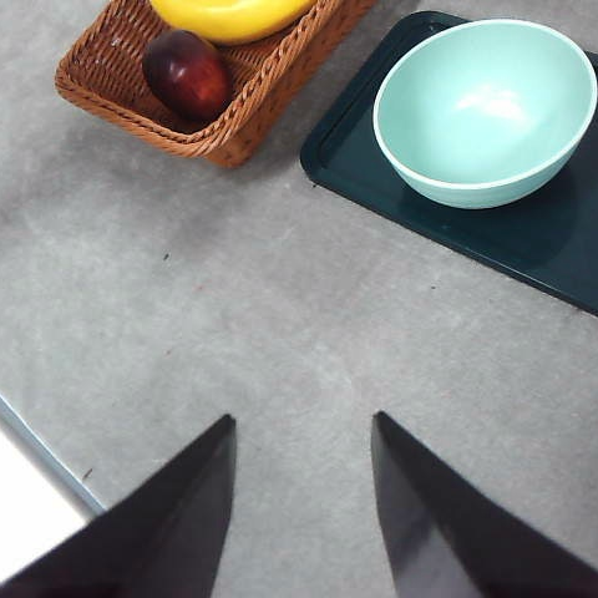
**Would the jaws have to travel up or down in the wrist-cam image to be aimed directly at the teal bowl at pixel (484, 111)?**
Up

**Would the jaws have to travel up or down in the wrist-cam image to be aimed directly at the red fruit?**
Up

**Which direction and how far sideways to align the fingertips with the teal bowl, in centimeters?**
Right 11.9 centimeters

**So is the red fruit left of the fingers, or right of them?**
Left

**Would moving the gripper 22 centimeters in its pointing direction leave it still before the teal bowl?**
Yep

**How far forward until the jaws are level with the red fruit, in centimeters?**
33.3 centimeters

